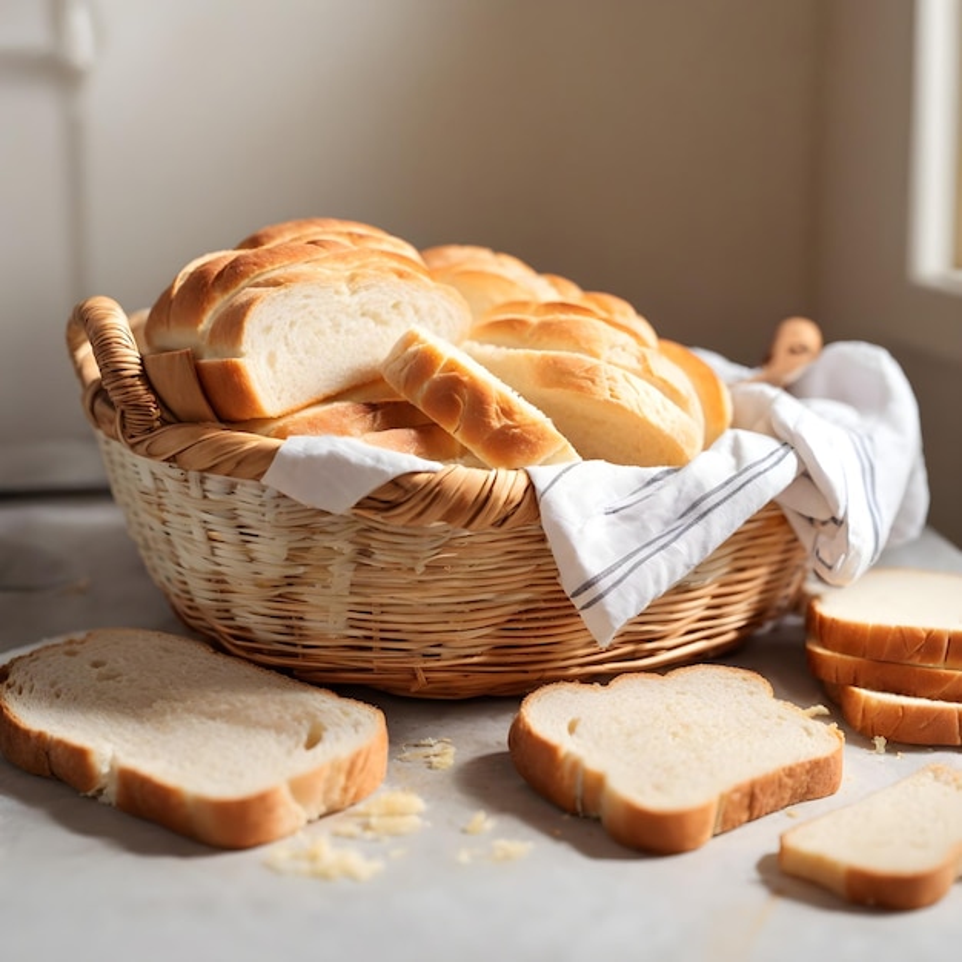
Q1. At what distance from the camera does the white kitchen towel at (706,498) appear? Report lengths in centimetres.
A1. 79.7 centimetres.

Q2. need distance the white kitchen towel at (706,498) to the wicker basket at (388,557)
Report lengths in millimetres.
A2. 133 millimetres.

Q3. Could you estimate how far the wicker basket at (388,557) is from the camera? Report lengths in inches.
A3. 30.7 inches.

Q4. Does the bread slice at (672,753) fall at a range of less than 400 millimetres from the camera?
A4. No.

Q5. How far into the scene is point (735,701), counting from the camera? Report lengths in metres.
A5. 0.790 metres.

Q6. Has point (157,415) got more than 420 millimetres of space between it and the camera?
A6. Yes.

